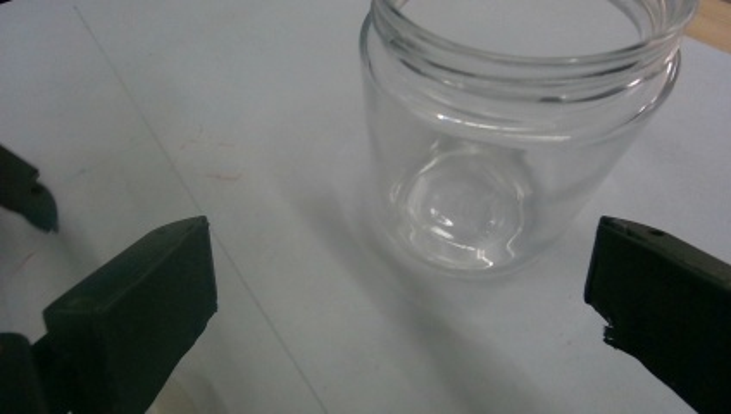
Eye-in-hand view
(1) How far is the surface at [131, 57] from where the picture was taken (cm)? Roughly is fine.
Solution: 27 cm
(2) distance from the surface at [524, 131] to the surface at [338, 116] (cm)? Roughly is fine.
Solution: 10 cm
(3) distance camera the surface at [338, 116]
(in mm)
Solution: 221 mm
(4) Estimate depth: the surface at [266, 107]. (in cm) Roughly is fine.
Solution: 23 cm
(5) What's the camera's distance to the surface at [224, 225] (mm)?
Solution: 184 mm
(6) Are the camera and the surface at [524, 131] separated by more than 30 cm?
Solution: no
